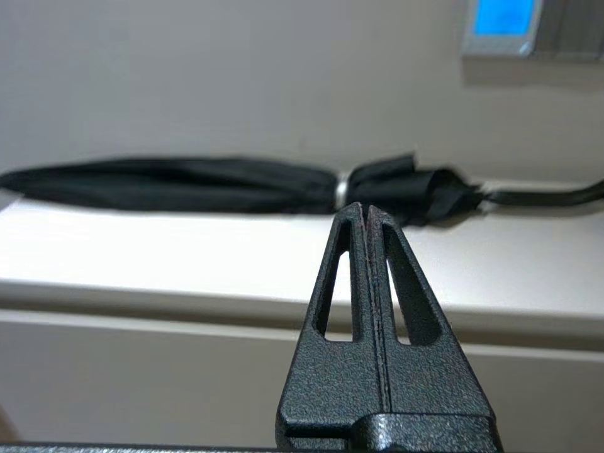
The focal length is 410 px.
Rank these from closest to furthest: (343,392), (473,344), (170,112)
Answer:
(343,392)
(473,344)
(170,112)

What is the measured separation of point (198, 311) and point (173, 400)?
15.6 centimetres

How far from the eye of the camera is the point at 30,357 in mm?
486

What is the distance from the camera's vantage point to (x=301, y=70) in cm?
57.7

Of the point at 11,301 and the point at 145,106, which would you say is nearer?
the point at 11,301

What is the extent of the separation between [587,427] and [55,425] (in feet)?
2.160

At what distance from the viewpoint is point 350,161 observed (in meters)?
0.634

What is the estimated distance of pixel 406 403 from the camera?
0.070 meters

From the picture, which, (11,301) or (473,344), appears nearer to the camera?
(473,344)

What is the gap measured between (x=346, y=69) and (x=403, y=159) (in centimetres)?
17.6

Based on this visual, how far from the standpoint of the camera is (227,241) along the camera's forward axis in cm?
46.5

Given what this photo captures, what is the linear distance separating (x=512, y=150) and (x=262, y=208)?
14.92 inches

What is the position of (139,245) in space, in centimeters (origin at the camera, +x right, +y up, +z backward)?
(-18.0, -2.1, -46.8)

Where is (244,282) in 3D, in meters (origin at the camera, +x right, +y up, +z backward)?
(-0.056, -0.055, -0.406)

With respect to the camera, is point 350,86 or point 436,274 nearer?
point 436,274

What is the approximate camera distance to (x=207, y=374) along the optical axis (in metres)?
0.458

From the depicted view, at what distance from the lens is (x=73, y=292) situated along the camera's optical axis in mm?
423

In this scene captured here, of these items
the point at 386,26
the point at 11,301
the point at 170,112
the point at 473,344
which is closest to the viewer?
the point at 473,344

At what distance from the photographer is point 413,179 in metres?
0.454

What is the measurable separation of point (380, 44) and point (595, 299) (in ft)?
1.309

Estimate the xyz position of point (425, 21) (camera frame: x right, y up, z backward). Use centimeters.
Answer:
(16.0, 26.5, -51.8)

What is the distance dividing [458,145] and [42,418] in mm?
687

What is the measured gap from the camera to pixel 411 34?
0.529m
